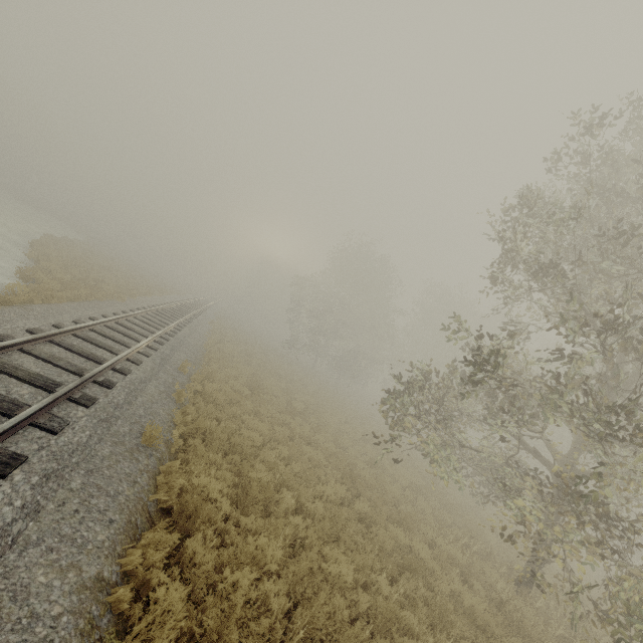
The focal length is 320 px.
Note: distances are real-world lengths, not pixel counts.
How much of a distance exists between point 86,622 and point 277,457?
281 inches

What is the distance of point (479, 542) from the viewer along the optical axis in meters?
11.7

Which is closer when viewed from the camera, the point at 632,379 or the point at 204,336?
the point at 632,379

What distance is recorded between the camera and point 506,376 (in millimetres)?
6875

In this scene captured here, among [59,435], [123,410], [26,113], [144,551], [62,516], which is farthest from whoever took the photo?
[26,113]

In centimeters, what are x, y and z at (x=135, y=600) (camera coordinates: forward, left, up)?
(405, 235, -352)

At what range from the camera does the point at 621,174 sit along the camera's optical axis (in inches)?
464

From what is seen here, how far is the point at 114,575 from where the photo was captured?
3900mm

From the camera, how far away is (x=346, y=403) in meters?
29.9

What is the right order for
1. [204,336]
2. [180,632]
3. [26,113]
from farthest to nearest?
[26,113] → [204,336] → [180,632]

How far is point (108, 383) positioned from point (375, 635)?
744 cm

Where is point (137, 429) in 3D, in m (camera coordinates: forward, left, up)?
(6.80, 3.90, -2.28)

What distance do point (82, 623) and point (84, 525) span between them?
117 centimetres

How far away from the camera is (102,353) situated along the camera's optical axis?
30.3ft

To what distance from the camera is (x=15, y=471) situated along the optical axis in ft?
13.5

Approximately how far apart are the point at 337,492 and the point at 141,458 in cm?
580

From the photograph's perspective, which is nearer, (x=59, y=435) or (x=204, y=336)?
(x=59, y=435)

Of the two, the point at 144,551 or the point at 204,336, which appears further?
the point at 204,336

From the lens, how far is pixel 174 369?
11828 millimetres

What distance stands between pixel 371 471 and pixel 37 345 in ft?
40.1
